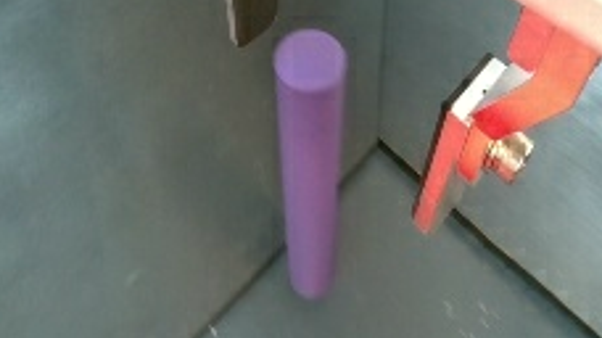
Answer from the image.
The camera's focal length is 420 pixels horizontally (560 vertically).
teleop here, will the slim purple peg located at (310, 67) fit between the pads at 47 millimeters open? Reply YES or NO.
YES
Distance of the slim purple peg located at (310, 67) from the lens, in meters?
0.186 meters
